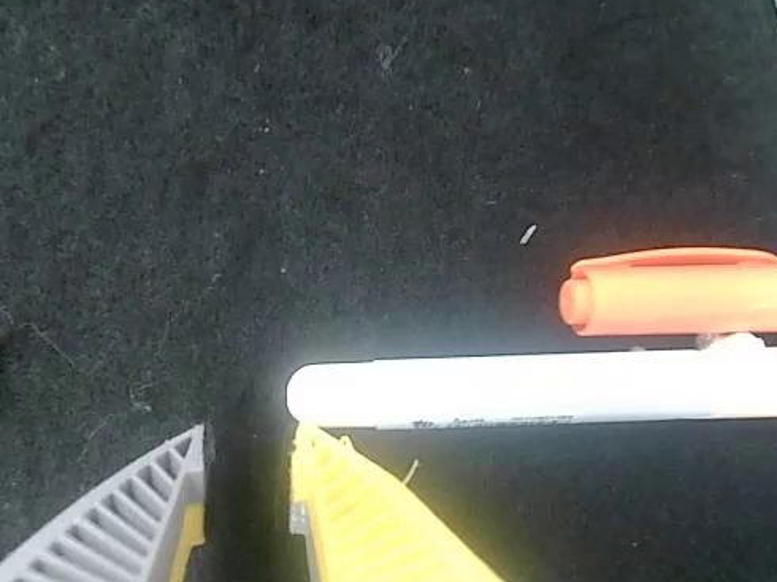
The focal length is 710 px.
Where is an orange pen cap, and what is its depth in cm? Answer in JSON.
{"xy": [685, 294], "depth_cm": 12.9}
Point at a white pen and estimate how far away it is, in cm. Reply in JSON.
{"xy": [543, 389], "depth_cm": 14.4}
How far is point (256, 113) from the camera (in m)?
0.17
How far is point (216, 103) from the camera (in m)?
0.18
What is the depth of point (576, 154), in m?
0.17
